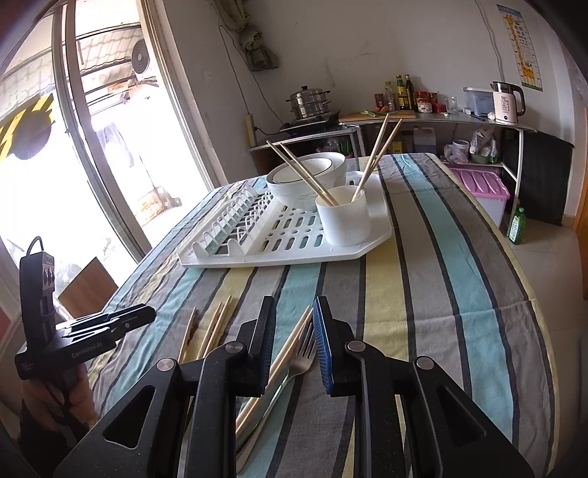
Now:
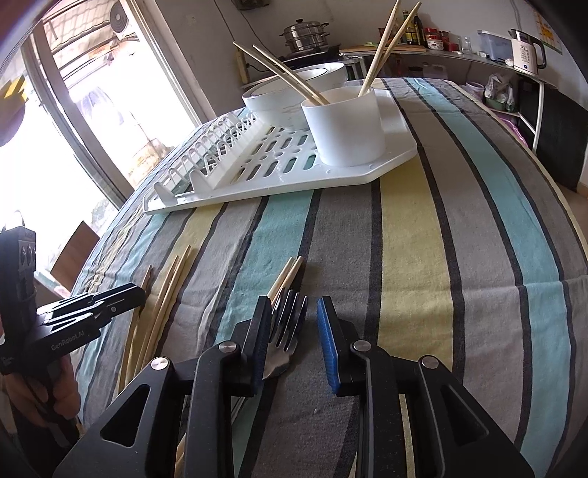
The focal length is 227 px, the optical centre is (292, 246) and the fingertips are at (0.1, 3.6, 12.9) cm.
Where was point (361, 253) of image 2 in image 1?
[352, 302]
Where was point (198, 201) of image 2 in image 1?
[233, 263]
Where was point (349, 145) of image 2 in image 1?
[346, 231]
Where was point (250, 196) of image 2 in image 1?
[276, 264]
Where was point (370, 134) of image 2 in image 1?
[360, 223]
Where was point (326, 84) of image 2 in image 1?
[331, 177]
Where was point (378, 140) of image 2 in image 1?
[365, 226]
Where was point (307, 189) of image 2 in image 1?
[317, 262]
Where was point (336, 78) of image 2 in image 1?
[339, 172]
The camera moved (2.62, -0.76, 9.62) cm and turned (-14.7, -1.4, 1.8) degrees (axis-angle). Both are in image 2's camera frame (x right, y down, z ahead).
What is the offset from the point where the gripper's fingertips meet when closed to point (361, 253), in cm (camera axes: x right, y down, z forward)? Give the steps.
Match in image 1: (352, 302)
Lens distortion: too large to triangulate
Estimated depth ~ 14.4 cm
Right of the camera = (x - centre x) * depth / focal length = (361 - 292) * 14.4 / 227 = 4.4 cm
Down from the camera = (y - centre y) * depth / focal length = (253 - 246) * 14.4 / 227 = 0.4 cm
From the fingertips = (right, down, depth) - fingertips = (4.4, 0.4, 14.4) - (0.1, 3.6, 12.9) = (4.3, -3.2, 1.5) cm
Between the fingers? no
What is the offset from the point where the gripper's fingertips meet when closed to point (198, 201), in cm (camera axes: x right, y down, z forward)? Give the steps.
Match in image 1: (233, 263)
Lens distortion: too large to triangulate
Estimated depth ~ 23.2 cm
Right of the camera ~ -10.4 cm
Down from the camera ~ -5.0 cm
From the fingertips = (right, down, depth) - fingertips = (-10.4, -5.0, 23.2) - (0.1, 3.6, 12.9) = (-10.5, -8.6, 10.3) cm
Between the fingers? no
